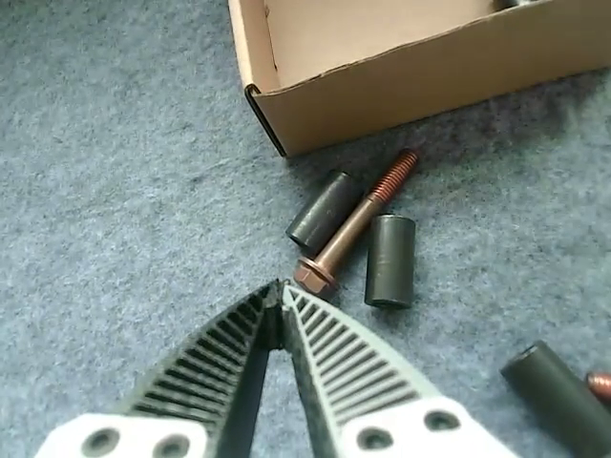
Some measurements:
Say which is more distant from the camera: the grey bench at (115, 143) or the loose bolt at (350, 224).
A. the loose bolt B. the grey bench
B. the grey bench
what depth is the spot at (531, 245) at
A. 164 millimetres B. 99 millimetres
A. 164 millimetres
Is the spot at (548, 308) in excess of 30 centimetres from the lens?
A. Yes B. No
B. No
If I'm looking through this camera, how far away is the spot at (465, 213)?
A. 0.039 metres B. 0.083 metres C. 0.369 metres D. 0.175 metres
D. 0.175 metres
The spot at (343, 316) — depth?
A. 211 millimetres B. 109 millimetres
B. 109 millimetres
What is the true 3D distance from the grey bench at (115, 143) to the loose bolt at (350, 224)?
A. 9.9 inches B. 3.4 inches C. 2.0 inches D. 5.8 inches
D. 5.8 inches
